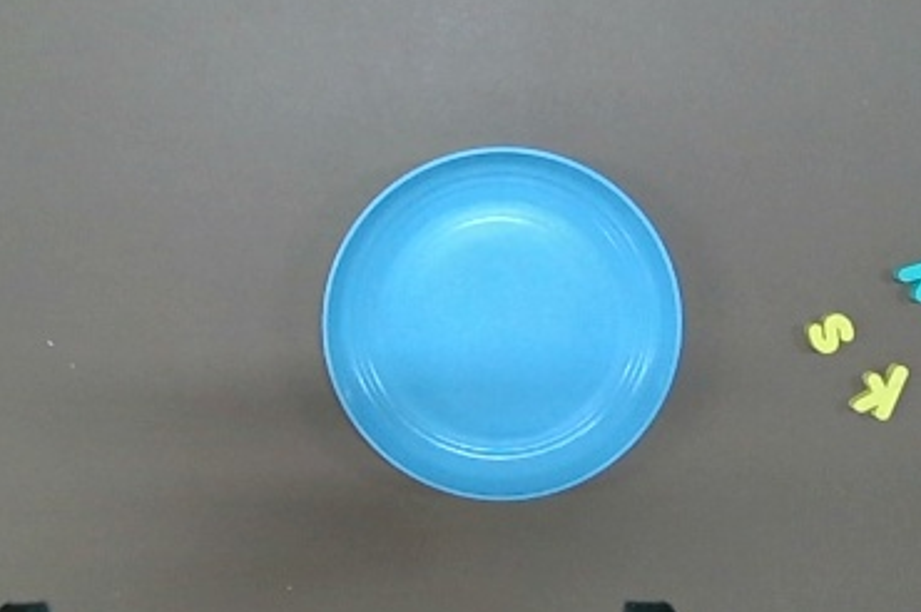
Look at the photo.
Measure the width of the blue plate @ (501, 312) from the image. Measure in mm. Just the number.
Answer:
196
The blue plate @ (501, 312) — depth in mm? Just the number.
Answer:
549
